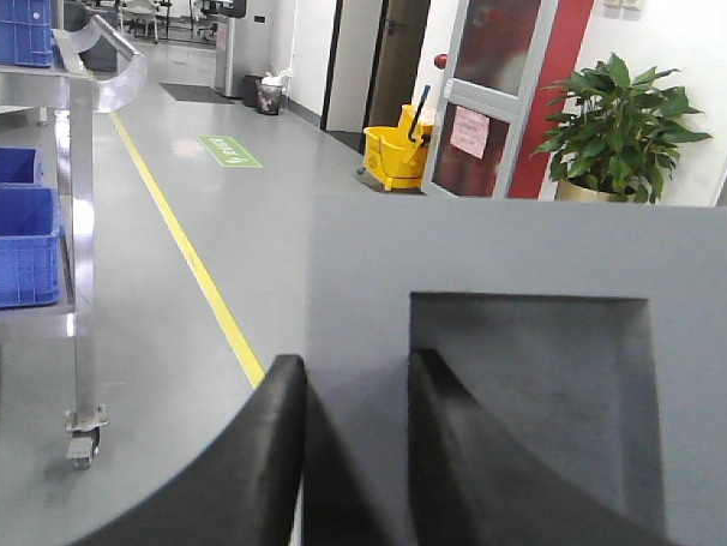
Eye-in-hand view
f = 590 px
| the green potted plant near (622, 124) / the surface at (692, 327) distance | 242 cm |
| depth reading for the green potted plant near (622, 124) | 229 cm |
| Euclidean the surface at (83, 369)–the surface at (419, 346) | 140 cm |
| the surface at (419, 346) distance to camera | 13 cm |
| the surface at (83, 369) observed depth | 135 cm |
